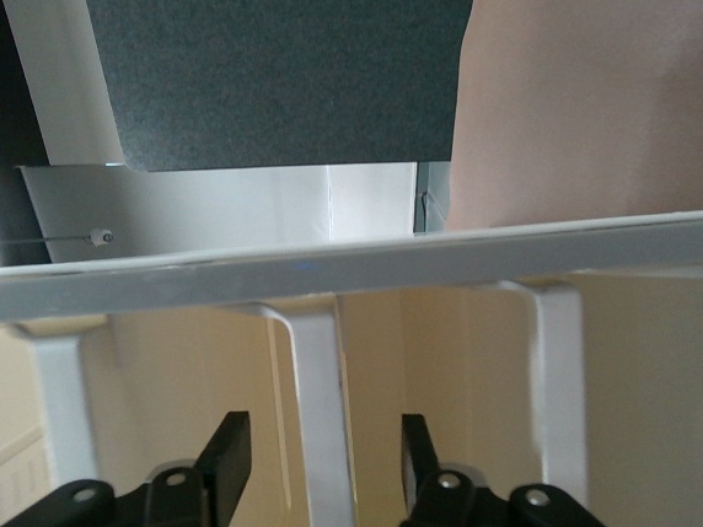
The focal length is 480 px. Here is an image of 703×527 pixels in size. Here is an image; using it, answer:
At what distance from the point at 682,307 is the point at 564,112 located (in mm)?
182

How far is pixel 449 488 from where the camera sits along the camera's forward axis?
0.368 ft

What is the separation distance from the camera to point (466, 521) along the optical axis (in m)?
0.10

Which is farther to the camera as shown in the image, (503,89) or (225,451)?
(503,89)

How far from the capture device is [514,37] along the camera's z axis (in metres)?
0.38

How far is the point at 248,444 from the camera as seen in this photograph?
160 millimetres

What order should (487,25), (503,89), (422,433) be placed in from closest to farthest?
(422,433) < (503,89) < (487,25)

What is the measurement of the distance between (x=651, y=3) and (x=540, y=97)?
0.12 metres

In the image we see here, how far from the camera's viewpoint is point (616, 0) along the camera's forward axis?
0.815ft

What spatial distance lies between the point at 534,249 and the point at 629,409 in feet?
0.35

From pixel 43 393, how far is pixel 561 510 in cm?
12.9

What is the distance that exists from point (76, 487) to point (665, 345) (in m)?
0.19

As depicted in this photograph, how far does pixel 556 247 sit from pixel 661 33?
0.539ft

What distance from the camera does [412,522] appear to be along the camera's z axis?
0.310ft

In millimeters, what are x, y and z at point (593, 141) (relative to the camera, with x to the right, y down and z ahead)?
(139, -70, 274)

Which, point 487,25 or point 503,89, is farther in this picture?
point 487,25

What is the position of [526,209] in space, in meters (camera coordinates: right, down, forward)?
(0.136, -0.042, 0.370)

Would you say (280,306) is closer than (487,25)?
Yes

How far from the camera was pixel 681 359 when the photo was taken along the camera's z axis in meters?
0.17

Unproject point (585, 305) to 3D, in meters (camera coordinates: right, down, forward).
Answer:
(0.064, 0.011, 0.130)

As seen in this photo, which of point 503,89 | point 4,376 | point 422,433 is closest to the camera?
point 422,433

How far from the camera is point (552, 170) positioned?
325 mm

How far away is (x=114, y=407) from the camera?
13.4cm
